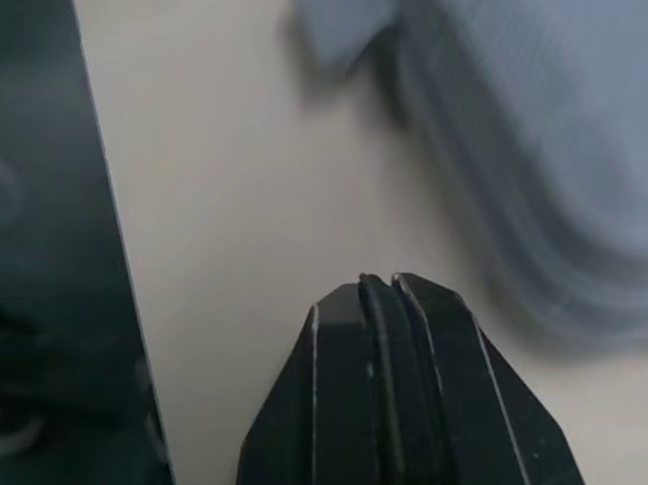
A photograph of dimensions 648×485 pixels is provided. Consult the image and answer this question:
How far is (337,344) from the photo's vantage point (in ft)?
0.232

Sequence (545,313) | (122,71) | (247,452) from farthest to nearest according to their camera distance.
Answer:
(122,71)
(545,313)
(247,452)

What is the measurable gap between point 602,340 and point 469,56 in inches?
1.85

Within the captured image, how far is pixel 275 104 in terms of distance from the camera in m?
0.136

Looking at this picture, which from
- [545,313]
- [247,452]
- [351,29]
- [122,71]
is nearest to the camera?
[247,452]

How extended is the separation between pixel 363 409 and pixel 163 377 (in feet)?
0.191

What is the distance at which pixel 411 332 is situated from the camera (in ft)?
0.233

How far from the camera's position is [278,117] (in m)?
0.134

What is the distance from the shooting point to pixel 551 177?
0.237ft

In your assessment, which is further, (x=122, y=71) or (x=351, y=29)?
(x=122, y=71)

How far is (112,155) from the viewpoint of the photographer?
141mm

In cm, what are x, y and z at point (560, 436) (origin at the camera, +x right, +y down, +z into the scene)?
(2.5, 2.1, 6.2)

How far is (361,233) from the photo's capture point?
0.383ft

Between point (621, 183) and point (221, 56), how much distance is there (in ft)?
0.364

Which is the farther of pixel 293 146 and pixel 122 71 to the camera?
pixel 122 71

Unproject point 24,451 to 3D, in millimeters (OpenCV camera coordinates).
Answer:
(-411, 287, 825)

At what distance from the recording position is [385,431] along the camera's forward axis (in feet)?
0.198

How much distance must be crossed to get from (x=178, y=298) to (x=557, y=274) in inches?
2.86

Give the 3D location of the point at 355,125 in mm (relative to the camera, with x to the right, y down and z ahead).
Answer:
(7, -26, 130)

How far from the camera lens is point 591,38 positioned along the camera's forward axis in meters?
0.083

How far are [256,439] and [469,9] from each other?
67 millimetres

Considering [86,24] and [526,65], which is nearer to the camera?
[526,65]
